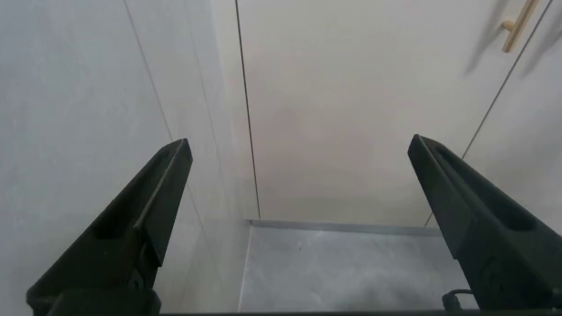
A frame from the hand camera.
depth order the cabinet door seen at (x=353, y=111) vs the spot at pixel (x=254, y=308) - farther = spot at pixel (x=254, y=308)
